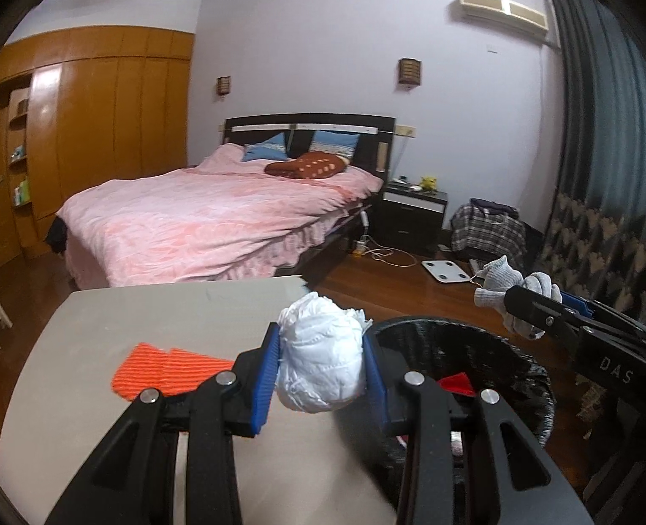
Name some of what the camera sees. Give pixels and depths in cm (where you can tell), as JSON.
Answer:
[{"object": "crumpled white tissue wad", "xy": [321, 354], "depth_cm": 10.0}, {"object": "black mesh trash bin", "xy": [525, 371]}, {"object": "flat orange ribbed cloth", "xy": [166, 371], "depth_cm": 25.1}]

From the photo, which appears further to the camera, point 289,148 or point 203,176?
point 289,148

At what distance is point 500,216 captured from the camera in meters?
1.614

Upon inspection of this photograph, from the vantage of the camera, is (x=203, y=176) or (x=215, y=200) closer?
(x=215, y=200)

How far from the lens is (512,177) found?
5.411 feet

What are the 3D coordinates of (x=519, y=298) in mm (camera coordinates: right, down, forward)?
(121, 21, 124)

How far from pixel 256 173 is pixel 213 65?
2.256m

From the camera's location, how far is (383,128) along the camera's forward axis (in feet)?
6.503

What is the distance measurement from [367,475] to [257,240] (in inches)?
31.81

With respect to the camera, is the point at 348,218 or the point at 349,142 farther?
the point at 349,142

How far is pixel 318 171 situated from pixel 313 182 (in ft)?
0.731

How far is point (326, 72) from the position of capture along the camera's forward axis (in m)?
1.992

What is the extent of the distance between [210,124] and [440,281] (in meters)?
3.198

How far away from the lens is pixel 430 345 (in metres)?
0.436

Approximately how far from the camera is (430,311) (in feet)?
4.254

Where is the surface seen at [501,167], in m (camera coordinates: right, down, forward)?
(1.479, -0.795, 1.666)

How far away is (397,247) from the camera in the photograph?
1.989 meters

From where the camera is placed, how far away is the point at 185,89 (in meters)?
2.674
